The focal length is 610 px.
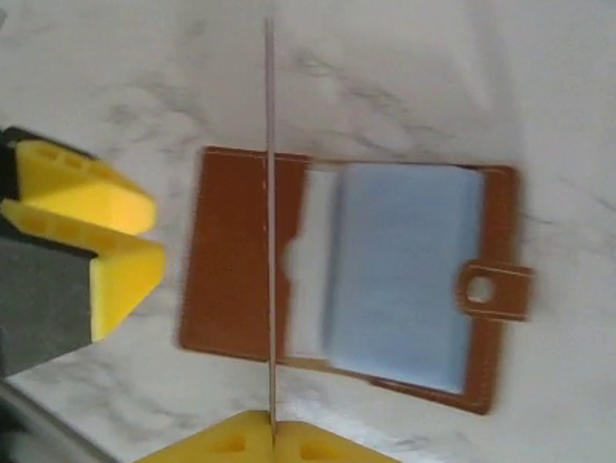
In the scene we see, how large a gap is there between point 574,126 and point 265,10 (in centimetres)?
17.8

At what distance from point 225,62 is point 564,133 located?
19.2 cm

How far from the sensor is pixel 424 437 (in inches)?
10.88

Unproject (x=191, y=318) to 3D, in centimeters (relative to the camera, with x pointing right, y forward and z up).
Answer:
(-5.9, 30.7, -4.4)

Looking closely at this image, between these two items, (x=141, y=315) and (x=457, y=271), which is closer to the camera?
(x=457, y=271)

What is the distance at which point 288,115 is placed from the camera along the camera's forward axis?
0.326 meters

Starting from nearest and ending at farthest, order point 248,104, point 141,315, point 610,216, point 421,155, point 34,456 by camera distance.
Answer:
point 610,216, point 421,155, point 248,104, point 141,315, point 34,456

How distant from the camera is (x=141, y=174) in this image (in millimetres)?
385

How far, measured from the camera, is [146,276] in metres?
0.225

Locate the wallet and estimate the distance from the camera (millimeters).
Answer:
(240, 256), 304 millimeters

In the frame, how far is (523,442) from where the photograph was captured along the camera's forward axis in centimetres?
25.4

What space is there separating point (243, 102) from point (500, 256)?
16.7 cm

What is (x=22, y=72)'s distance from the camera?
466 millimetres

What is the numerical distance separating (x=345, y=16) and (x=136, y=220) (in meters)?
0.149

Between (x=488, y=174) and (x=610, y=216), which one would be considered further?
(x=488, y=174)

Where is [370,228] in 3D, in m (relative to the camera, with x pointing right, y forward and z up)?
(0.029, 0.286, 0.002)

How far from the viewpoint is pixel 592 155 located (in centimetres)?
24.7

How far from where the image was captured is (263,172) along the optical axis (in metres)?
0.308
